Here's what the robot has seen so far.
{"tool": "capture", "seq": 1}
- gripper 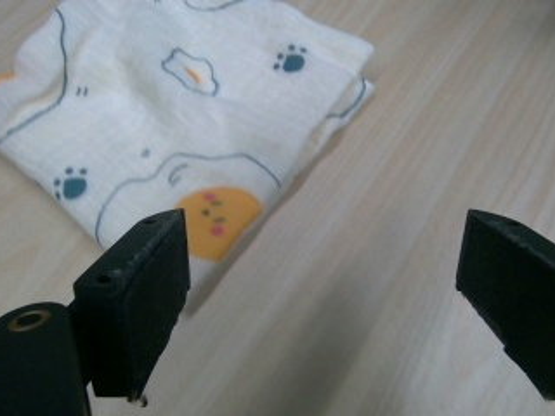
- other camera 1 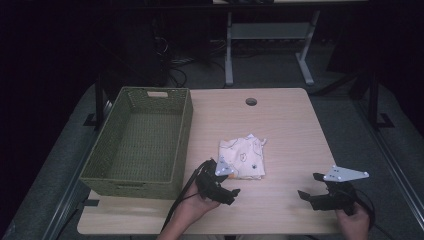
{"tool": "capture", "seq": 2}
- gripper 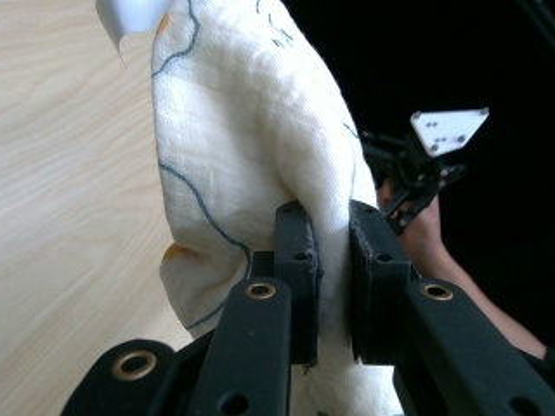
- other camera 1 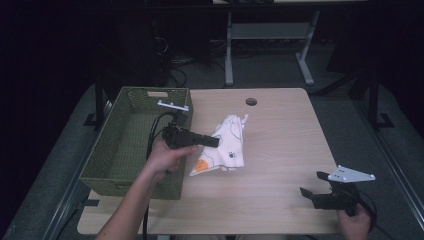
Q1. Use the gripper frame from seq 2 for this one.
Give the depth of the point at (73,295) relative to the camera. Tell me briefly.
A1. It's 0.244 meters away.

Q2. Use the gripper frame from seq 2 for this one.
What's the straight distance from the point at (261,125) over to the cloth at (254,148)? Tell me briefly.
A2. About 0.007 meters, straight-line.

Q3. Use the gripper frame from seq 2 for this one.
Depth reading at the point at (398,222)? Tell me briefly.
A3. The depth is 0.395 meters.

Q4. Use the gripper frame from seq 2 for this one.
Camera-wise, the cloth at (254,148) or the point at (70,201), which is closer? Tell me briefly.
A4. The closer one is the cloth at (254,148).

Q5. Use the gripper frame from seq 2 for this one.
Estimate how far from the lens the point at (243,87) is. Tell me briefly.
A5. Roughly 0.103 meters from the viewpoint.

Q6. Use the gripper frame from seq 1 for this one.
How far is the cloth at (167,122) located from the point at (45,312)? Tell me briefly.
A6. approx 0.123 meters

